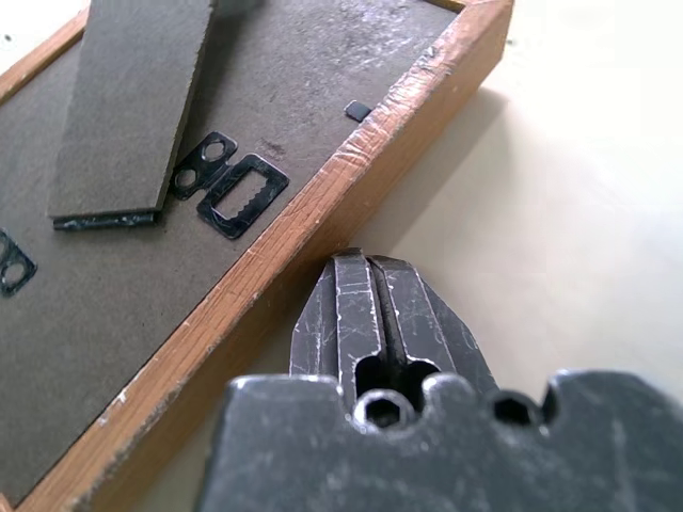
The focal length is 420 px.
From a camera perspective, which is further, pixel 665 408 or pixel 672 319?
pixel 672 319

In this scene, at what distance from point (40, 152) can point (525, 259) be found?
0.146m

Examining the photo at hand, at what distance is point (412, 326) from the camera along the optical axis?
72 mm

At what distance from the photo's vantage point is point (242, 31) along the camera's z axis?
12.9cm

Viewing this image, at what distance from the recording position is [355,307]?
0.245 ft

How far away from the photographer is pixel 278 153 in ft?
0.368

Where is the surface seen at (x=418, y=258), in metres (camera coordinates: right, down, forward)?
(0.022, 0.001, 0.114)

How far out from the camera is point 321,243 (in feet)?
0.349

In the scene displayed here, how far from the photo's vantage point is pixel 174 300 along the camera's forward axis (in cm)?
9.9

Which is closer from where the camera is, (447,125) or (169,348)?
(169,348)

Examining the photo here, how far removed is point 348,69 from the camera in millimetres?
119

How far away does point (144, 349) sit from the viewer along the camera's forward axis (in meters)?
0.095

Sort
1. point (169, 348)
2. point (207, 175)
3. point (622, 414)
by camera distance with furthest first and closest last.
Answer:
point (207, 175)
point (169, 348)
point (622, 414)

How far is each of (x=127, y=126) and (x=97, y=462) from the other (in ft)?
0.277

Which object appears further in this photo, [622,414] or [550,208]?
[550,208]

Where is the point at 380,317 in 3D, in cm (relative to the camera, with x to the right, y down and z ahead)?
(0.8, 1.1, 7.5)

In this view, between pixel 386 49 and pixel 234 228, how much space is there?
0.222 feet

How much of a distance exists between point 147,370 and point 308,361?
0.042m

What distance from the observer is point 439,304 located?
8.5cm

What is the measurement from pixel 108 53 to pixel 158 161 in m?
0.043

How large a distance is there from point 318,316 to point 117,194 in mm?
69

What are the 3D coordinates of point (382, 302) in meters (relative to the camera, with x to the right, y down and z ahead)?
(0.009, 0.009, 0.083)

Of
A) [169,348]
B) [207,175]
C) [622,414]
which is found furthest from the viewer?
[207,175]
